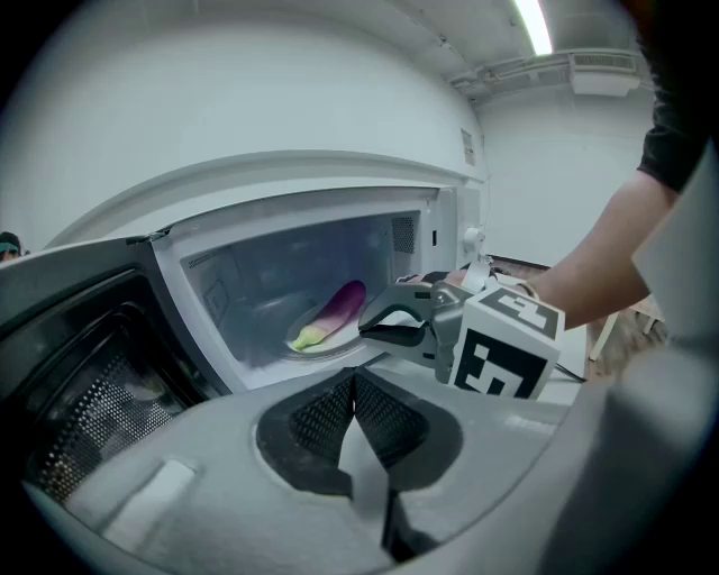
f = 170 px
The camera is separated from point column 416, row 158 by 56.0in.
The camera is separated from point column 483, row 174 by 89.5in.
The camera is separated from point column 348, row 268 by 17.4in.
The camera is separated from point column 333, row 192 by 6.0in.
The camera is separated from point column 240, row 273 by 13.5in.
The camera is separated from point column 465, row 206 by 8.4in.
